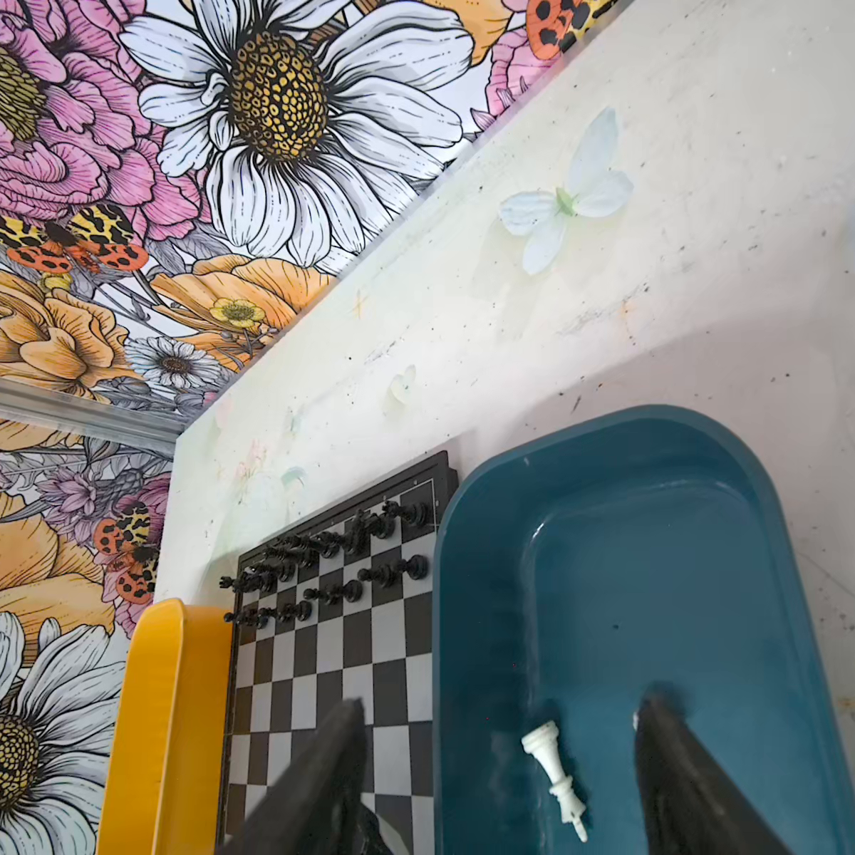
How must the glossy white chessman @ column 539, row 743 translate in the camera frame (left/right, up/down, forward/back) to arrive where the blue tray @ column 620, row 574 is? 4.3 cm to the right, 7.8 cm up, 0.8 cm forward
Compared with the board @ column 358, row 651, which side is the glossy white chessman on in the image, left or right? right
